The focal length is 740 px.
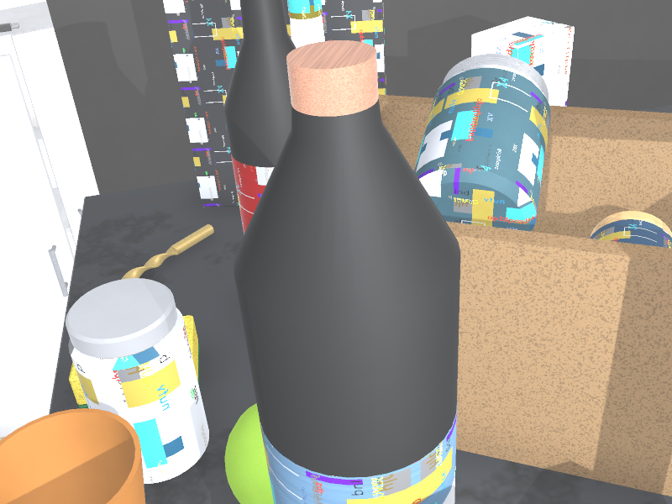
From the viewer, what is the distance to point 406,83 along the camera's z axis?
1048 mm

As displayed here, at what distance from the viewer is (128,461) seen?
1.397ft

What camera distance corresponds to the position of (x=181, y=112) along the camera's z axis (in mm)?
1000

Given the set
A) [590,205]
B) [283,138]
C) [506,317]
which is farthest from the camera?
[590,205]

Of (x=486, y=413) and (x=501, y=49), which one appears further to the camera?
(x=501, y=49)

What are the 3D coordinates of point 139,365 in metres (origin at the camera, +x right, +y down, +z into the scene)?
(-0.116, 0.067, 0.434)

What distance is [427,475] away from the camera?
11.99 inches

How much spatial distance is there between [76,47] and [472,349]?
2.319ft

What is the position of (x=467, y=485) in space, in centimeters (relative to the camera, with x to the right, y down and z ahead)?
(8.5, 15.0, 47.4)

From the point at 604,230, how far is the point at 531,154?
102 mm

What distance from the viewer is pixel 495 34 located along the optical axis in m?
0.711

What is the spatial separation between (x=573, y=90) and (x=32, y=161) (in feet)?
3.265

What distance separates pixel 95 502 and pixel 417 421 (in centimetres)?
26.2

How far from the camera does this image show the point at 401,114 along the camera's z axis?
58.8 centimetres

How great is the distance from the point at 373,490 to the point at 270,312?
0.300 feet

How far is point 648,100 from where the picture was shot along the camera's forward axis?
1148 mm

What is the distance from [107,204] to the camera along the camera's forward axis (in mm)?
838

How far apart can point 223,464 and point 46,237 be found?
1.141 meters

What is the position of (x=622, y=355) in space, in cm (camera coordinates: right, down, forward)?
(16.1, 5.8, 41.3)

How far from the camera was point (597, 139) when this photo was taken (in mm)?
543

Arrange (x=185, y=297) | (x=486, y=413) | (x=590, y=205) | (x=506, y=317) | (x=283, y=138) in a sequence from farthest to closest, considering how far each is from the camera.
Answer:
(x=185, y=297) > (x=590, y=205) > (x=283, y=138) > (x=486, y=413) > (x=506, y=317)

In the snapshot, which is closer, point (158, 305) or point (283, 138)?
point (158, 305)
